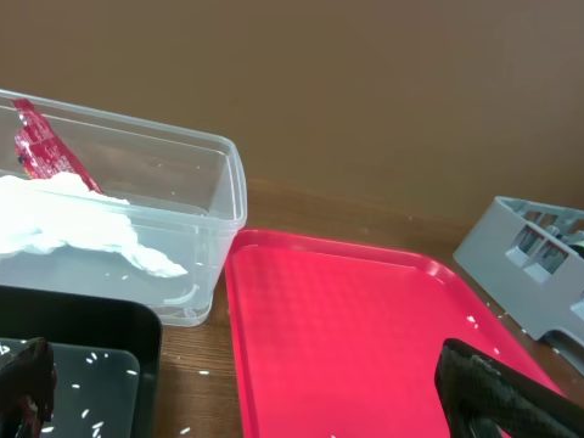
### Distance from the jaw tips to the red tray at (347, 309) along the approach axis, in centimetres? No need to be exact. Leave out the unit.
25

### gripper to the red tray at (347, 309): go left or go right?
right

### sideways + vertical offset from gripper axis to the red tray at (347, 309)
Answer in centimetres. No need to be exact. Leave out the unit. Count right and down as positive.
(10, 18)

